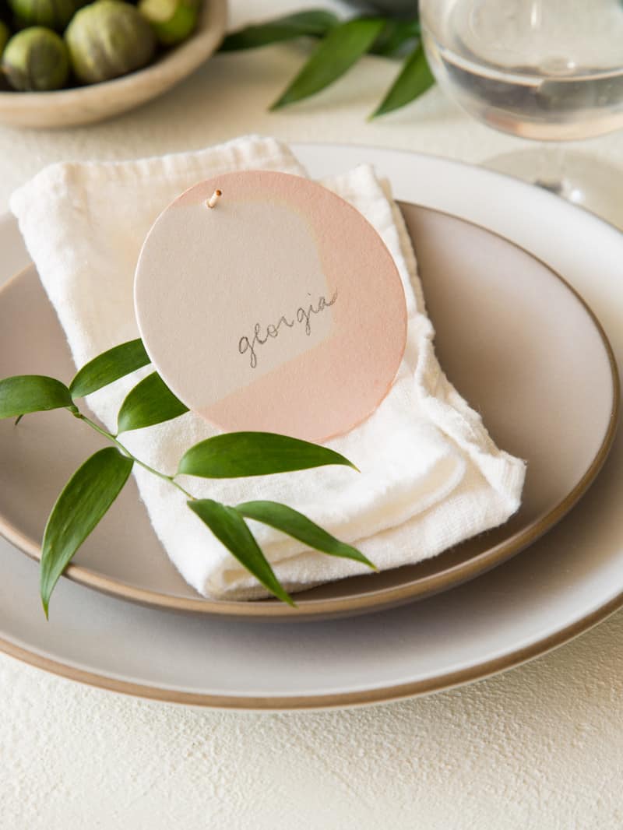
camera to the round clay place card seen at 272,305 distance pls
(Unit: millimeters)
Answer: 512
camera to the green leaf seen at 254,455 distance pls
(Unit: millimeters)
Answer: 458
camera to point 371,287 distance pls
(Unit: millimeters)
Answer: 525
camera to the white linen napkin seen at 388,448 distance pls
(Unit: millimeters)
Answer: 499
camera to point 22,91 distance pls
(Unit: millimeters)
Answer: 746
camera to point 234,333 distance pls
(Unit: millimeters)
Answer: 506
